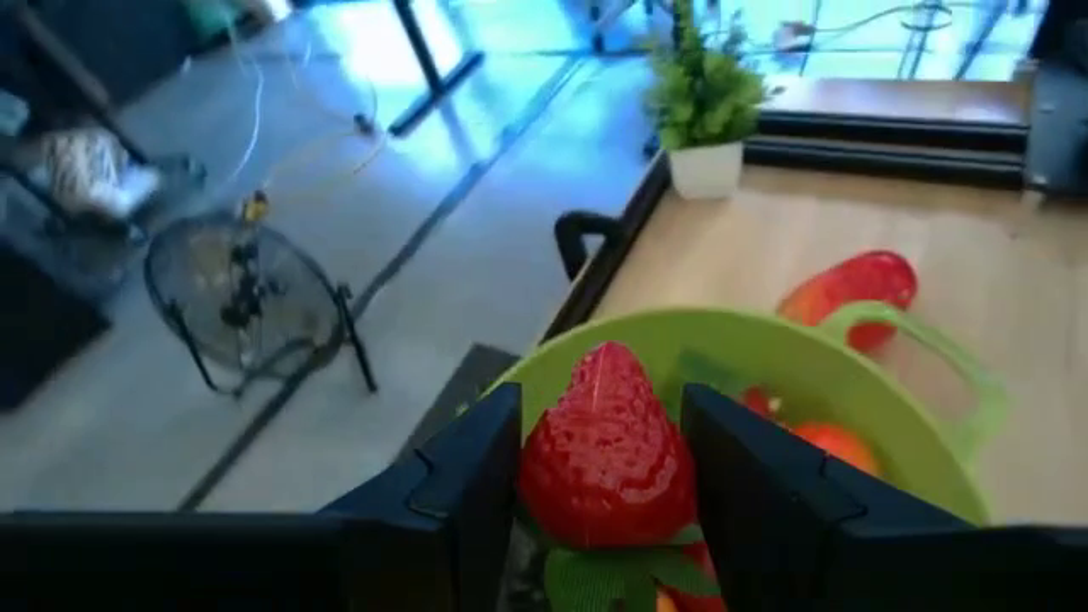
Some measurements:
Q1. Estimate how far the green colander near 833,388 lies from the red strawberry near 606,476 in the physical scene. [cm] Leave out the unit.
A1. 12.1

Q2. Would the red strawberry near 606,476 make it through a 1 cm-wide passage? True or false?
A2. false

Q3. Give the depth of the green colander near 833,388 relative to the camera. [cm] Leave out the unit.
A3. 17.3

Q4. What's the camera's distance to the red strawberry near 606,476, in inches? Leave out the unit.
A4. 3.3

